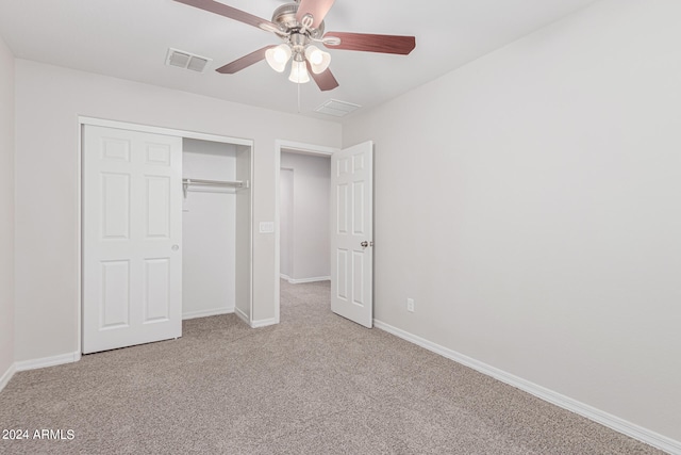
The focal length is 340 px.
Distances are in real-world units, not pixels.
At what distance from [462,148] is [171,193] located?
2.82m

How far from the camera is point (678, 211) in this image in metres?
1.76

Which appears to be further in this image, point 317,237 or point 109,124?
point 317,237

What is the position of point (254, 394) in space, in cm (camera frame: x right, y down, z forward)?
(-60, 116, 236)

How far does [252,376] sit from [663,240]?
2767 mm

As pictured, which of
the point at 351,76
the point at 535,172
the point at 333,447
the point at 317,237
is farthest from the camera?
the point at 317,237

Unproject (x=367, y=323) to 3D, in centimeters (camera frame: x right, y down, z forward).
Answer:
(30, 107, 379)

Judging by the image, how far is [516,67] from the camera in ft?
8.10

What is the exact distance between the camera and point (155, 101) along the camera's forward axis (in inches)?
129

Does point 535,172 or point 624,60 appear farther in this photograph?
point 535,172

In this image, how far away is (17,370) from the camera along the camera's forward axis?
2.69 m

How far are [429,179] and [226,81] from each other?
211 centimetres

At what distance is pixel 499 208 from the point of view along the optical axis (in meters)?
2.60

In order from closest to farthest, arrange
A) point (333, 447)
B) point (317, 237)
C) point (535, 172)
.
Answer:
point (333, 447) → point (535, 172) → point (317, 237)

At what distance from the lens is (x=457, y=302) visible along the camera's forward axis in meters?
2.93

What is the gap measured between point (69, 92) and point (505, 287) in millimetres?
3936

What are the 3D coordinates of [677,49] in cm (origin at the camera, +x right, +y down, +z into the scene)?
(175, -93, 176)

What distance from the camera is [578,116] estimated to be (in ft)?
7.00

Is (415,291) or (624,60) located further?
(415,291)

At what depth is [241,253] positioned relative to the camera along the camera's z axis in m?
4.26

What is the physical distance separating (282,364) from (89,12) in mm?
2821

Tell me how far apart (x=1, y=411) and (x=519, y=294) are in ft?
11.5

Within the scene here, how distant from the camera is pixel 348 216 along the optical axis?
406 centimetres
